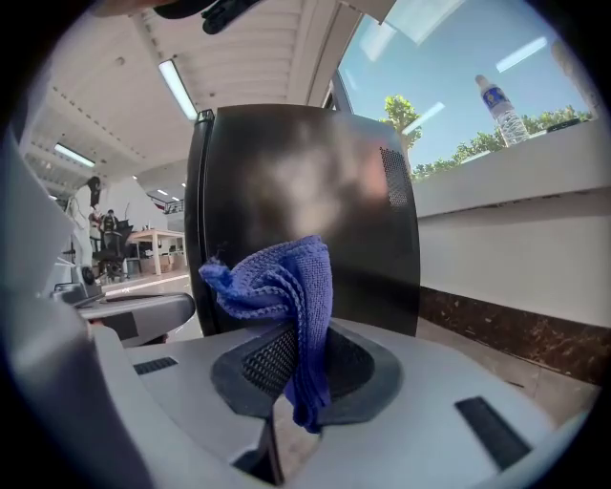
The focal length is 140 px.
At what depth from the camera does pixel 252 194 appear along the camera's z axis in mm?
181

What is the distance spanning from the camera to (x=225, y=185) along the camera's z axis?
0.555ft

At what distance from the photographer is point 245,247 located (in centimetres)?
17.9

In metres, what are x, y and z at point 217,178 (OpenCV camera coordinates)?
(-0.124, -0.093, 0.165)

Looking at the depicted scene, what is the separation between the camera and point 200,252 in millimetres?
161

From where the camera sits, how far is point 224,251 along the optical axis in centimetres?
17.0

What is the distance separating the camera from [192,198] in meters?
0.156

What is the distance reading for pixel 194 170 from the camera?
0.507 feet

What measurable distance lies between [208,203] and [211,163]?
0.059m

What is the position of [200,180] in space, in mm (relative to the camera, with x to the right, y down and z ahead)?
(-145, -89, 158)

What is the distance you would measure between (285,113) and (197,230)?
0.235 m

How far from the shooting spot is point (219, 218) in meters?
0.167

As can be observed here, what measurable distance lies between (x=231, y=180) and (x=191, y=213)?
69mm

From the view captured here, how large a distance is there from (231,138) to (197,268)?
19.2cm
